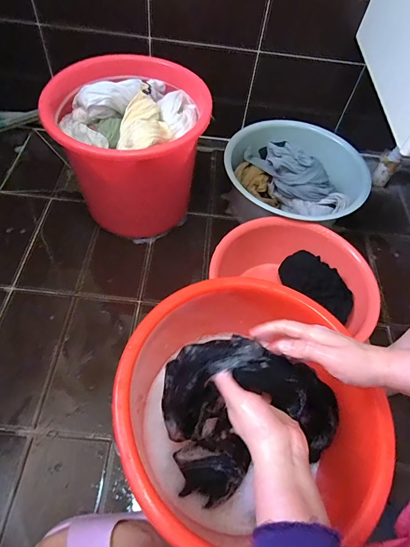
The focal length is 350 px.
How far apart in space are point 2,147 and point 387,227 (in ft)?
4.083

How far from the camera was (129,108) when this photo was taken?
755 mm

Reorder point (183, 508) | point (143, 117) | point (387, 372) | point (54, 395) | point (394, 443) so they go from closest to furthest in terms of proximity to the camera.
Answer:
point (387, 372)
point (394, 443)
point (183, 508)
point (54, 395)
point (143, 117)

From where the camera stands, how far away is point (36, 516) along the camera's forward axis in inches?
23.12

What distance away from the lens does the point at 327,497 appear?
51.8 cm

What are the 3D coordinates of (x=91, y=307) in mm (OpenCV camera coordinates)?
(-268, 80, 818)

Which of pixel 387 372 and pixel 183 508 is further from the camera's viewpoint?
pixel 183 508

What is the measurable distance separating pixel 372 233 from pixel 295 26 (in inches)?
23.55

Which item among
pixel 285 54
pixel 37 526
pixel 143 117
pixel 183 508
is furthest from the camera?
pixel 285 54

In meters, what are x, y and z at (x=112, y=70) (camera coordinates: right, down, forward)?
(-0.227, -0.498, 0.847)

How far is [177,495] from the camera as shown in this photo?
0.496m

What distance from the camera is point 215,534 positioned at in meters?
0.489

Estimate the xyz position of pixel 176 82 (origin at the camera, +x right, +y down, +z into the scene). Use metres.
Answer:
(-0.070, -0.471, 0.854)

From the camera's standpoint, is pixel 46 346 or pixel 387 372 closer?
pixel 387 372

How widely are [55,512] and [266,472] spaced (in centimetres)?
46.9

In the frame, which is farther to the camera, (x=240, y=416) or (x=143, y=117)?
(x=143, y=117)

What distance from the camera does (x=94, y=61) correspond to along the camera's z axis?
0.831 meters

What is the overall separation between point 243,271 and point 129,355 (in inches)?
19.15

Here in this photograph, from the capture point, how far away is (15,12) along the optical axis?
98.2 cm

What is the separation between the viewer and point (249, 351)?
0.411 meters

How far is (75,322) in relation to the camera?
790mm

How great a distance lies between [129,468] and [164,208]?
63.9cm

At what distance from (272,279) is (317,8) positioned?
690 millimetres
